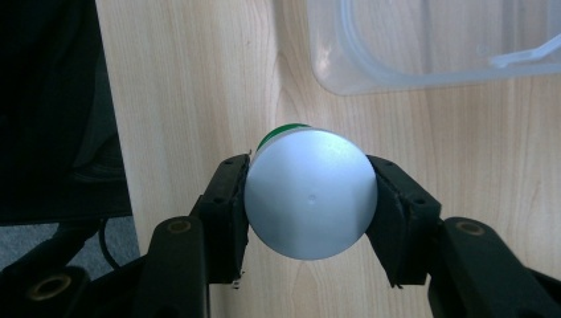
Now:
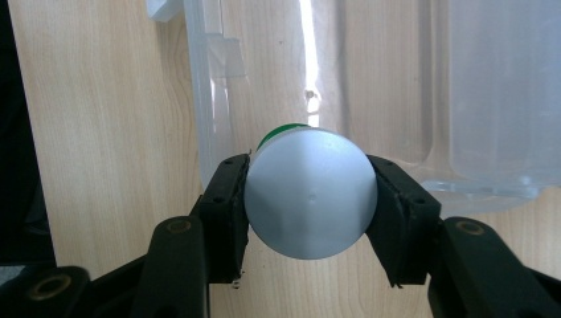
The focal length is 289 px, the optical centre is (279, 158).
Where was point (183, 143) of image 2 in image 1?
[261, 50]
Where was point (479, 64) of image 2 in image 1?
out of view
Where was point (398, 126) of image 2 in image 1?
[479, 31]
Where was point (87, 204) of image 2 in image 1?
[160, 118]
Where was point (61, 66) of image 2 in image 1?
out of view
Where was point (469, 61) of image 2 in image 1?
out of view
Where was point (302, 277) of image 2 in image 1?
hidden
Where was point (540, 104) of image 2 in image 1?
out of view
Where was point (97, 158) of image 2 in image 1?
[170, 67]
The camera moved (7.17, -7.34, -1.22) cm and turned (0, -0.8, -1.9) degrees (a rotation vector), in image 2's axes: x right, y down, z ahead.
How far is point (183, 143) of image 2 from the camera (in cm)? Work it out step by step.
Same point in image 1: (261, 50)
Lens distortion: small
Without the rotation = (261, 50) rotated by (0, 0.8, 1.9) degrees = (269, 50)
Parallax in y = 50 - 143 = -93 px
Pixels from centre = 50 - 158 = -108 px
Depth = (focal length * move down - pixels from centre * move ahead) / parallax = (289 * (-7.34) - (-108) * (-1.22)) / (-93) = (-2121.26 - 131.76) / (-93) = -2253.02 / (-93) = 24.2 cm
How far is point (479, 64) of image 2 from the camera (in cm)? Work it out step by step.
Same point in image 1: out of view, so can't triangulate
Estimated depth ≈ 25.1 cm
